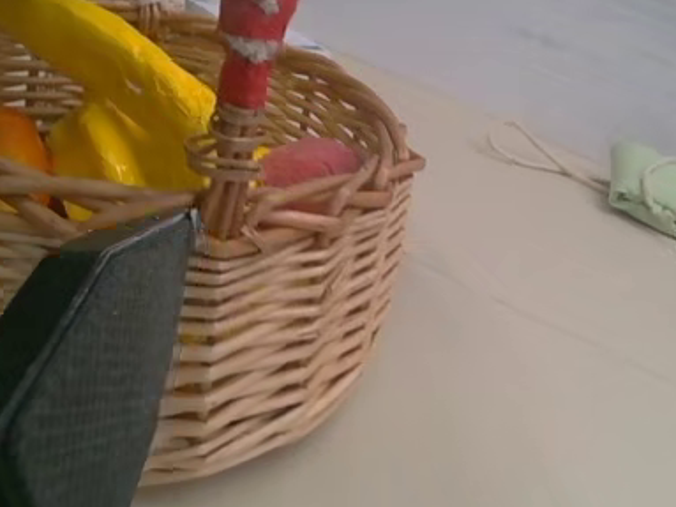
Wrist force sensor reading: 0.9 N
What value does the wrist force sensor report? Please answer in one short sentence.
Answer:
The wrist force sensor reports 0.9 N.
From the basket at (276, 310), how far is point (122, 57)? Give it in millimeters. Digits only.
Answer:
132
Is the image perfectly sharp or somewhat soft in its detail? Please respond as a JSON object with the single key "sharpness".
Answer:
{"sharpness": "somewhat soft"}
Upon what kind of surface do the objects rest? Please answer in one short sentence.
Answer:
The objects rest on a smooth, pale beige surface.
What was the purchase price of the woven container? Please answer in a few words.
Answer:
Cannot tell from the photo.
